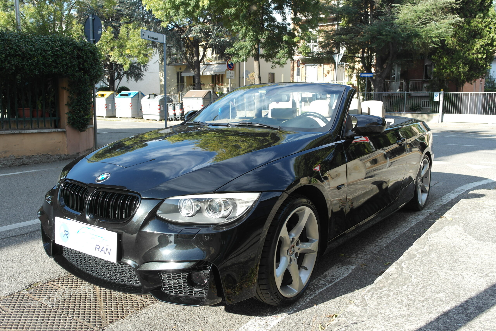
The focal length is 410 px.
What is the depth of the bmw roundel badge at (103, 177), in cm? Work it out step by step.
Edges: (95, 181), (110, 173)
Real size ≈ 8.8 cm
Apparent size = sqrt((110 - 95)^2 + (181 - 173)^2) = 17 px
Depth = focal length * real size / apparent size = 410 * 8.8 / 17 = 212.2 cm
